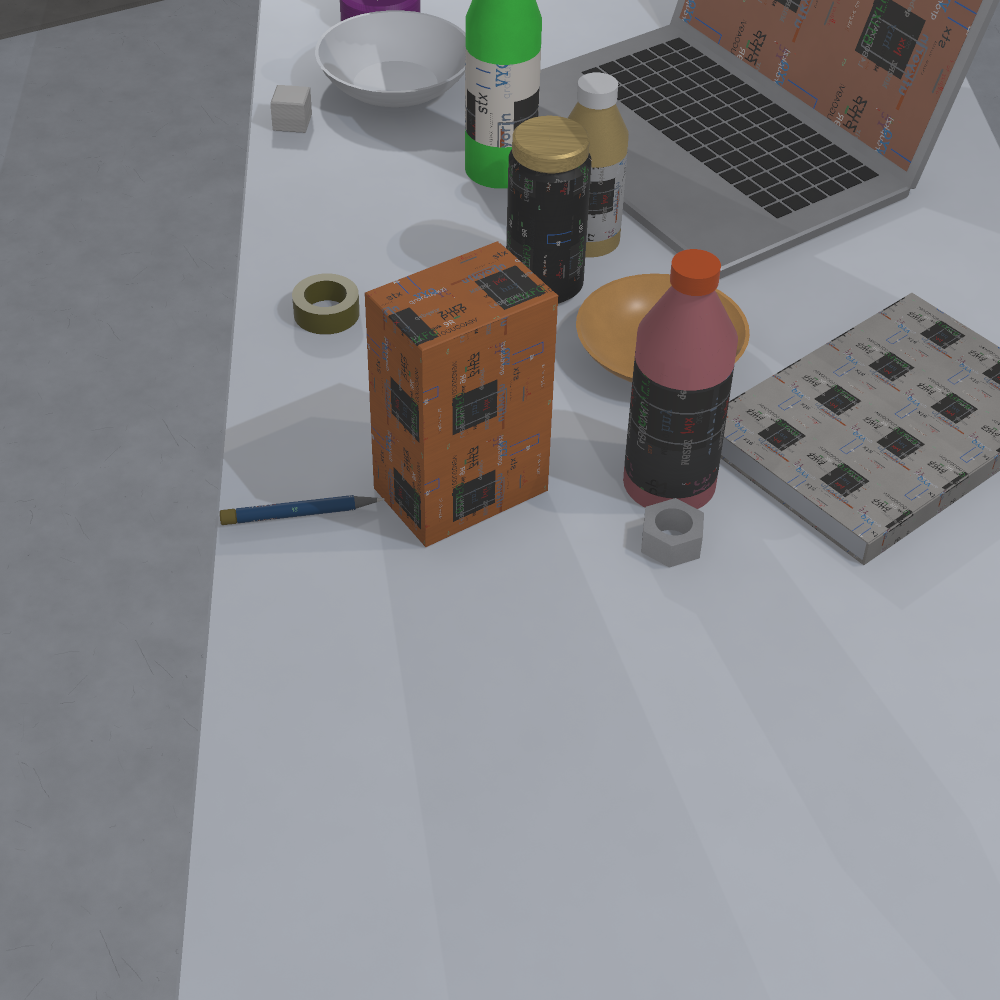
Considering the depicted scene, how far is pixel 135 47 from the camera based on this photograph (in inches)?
115.80

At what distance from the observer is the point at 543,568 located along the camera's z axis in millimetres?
1108

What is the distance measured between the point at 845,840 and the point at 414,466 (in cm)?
34.8

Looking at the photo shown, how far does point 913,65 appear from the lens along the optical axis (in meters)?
1.380

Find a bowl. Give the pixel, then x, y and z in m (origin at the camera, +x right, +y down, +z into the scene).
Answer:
[393, 57], at (-0.096, -0.400, 1.543)

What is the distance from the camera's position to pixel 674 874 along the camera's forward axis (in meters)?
0.945

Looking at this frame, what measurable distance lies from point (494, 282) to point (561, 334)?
9.29 inches

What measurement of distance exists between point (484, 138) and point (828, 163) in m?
0.290

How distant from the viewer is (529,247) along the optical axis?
49.59 inches

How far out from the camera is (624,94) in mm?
1492

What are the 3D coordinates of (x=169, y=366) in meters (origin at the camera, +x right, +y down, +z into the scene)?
(-0.454, -0.183, 2.346)

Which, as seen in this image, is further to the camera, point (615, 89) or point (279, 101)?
point (279, 101)

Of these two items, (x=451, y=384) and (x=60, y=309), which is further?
(x=60, y=309)

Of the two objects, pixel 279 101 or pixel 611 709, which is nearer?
pixel 611 709

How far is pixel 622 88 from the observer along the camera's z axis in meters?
1.499

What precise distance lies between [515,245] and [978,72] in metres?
1.930

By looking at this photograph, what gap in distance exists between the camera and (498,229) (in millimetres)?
1370

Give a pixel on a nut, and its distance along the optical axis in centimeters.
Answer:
(675, 521), 112.8 centimeters

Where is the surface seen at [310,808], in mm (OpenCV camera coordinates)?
(-108, 176, 972)
